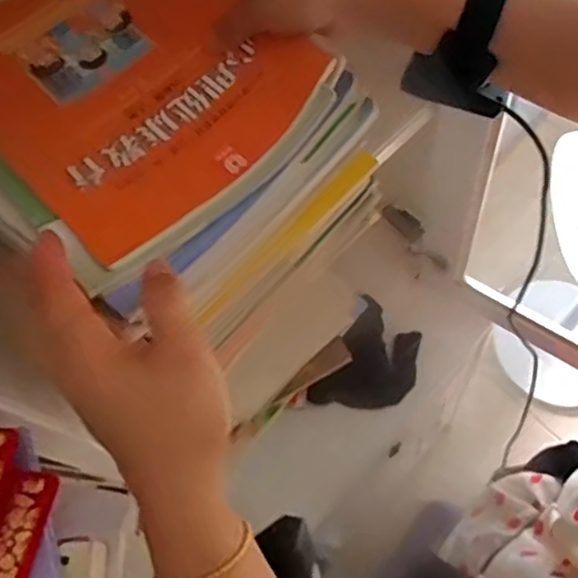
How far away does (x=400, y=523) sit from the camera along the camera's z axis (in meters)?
1.32

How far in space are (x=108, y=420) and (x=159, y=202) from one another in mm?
130

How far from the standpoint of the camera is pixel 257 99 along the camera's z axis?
1.242 ft

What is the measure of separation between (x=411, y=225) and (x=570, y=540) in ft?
1.75

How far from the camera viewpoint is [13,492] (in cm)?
32.9

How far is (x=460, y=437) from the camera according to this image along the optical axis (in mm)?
1539

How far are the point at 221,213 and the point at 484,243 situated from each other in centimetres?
91.2

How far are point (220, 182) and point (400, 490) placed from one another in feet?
3.60

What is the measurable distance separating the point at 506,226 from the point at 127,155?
0.90 metres

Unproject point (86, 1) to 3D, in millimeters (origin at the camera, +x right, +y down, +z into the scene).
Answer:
(-151, -216, 446)

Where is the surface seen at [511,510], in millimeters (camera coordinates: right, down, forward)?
(158, 151, 455)

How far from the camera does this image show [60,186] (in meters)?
0.37

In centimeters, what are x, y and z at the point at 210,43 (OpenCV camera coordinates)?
(-5.3, -16.9, 40.6)

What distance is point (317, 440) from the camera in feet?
4.42

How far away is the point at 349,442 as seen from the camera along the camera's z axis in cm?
134.1

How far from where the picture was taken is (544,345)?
803mm

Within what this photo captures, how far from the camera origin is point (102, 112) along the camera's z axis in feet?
1.32
